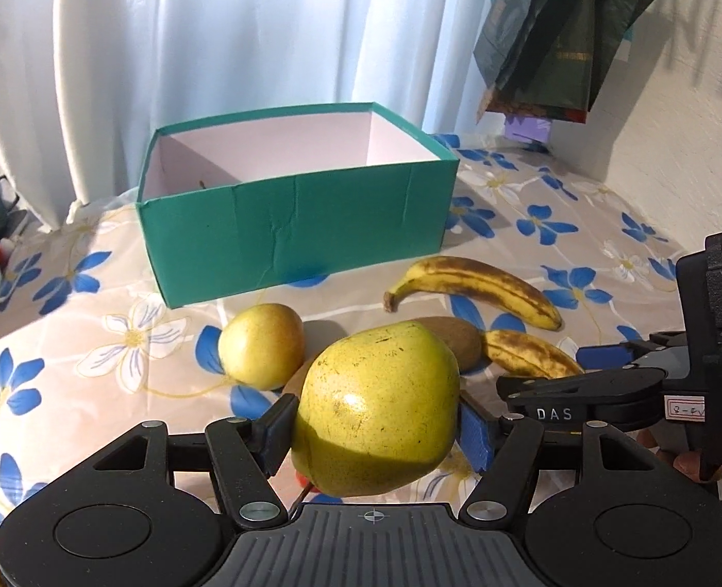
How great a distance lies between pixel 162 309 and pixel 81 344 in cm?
8.8

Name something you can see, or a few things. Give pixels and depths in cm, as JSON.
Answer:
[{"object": "tablecloth", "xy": [87, 328], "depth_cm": 29.4}, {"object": "green pear", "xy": [376, 408], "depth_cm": 11.2}]

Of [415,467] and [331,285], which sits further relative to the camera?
[331,285]

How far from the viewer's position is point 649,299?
0.39 m

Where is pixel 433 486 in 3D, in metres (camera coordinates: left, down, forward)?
(-0.046, 0.125, 0.225)

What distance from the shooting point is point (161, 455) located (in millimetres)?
75

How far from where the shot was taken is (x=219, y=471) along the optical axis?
73 mm

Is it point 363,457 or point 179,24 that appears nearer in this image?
point 363,457

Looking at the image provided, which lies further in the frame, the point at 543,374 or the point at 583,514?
the point at 543,374

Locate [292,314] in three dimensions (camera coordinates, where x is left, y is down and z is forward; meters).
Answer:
(0.048, 0.015, 0.271)

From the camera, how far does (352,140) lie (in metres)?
0.50

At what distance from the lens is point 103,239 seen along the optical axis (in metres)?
0.40

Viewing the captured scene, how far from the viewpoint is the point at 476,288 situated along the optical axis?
0.34 metres

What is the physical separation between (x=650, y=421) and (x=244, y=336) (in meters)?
0.24

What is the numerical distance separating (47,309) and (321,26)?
549 millimetres

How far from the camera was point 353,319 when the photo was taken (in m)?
0.33

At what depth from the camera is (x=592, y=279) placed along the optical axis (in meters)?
0.40

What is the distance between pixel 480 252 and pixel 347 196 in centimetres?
18.2
